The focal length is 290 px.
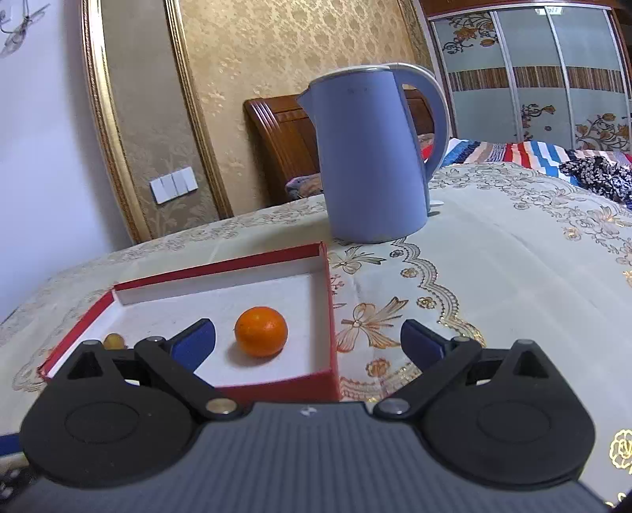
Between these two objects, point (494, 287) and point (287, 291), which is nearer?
point (494, 287)

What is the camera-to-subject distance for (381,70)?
0.314m

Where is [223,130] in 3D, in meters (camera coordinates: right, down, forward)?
(-0.349, -0.502, 1.129)

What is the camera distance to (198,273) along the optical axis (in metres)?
0.349

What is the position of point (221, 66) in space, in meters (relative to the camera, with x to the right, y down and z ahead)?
(-0.375, -0.800, 1.065)

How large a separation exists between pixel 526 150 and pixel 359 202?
1888 mm

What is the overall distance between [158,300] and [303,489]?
38.5cm

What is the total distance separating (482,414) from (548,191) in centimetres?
53.8

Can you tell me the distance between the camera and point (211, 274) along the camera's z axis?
0.348m

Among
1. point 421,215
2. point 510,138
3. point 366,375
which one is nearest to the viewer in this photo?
point 366,375

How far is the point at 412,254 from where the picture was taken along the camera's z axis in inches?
12.82

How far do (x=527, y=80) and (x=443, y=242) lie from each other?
328.6 cm

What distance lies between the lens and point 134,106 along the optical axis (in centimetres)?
82.6

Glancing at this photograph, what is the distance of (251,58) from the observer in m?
1.153

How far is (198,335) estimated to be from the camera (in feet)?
0.366

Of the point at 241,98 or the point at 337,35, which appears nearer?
the point at 241,98

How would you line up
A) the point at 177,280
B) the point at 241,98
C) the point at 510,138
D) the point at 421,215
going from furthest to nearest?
the point at 510,138
the point at 241,98
the point at 421,215
the point at 177,280

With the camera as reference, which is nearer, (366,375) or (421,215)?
(366,375)

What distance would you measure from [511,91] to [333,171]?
129.64 inches

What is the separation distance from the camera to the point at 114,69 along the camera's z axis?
0.735 m

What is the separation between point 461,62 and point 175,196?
10.922 ft

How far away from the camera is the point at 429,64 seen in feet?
7.434

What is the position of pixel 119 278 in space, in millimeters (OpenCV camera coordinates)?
(-364, 55, 486)
